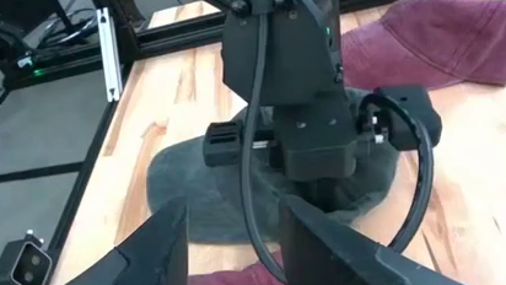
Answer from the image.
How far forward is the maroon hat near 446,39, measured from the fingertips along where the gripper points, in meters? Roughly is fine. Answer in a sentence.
Along where the gripper points, the separation between its tips and the maroon hat near 446,39 is 0.35 meters.
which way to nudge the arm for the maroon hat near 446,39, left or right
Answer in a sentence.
In the photo, the maroon hat near 446,39 is found to the right of the gripper.
